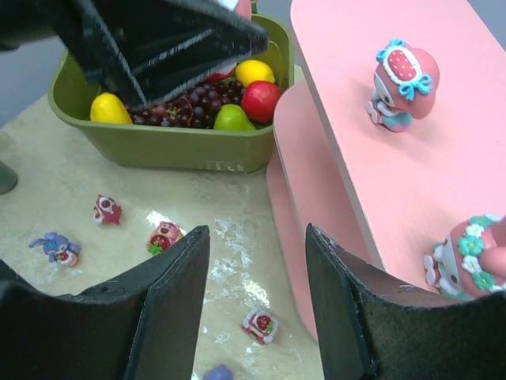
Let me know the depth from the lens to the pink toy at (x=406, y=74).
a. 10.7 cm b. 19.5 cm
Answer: b
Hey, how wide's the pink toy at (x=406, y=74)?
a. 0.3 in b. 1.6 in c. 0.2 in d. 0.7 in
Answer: b
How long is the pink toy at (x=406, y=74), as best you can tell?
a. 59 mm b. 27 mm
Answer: a
